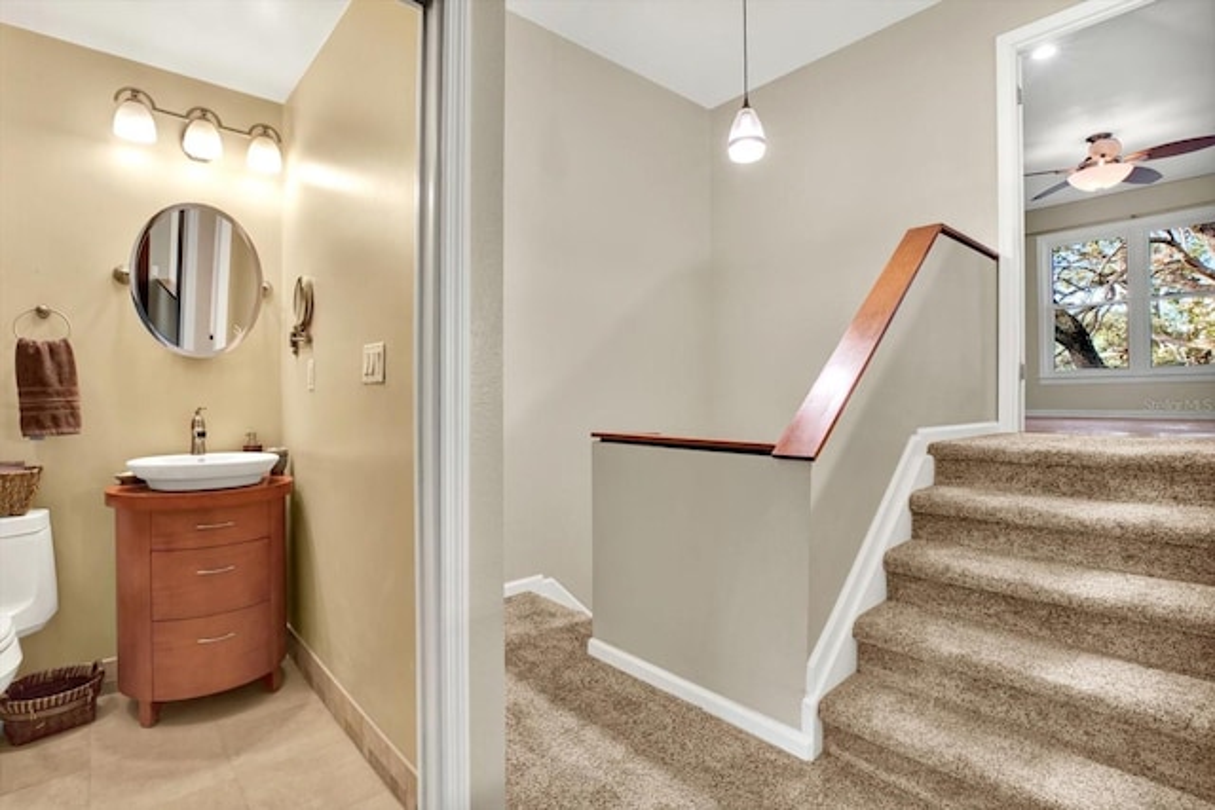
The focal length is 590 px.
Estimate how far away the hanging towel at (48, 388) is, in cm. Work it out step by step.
Edges: (43, 340), (51, 436)
Real size ≈ 35.0 cm
Size in pixels = √((51 - 43)² + (436 - 340)²) = 96 px
Distance = focal length × real size / size in pixels = 590 × 35.0 / 96 = 215.1 cm
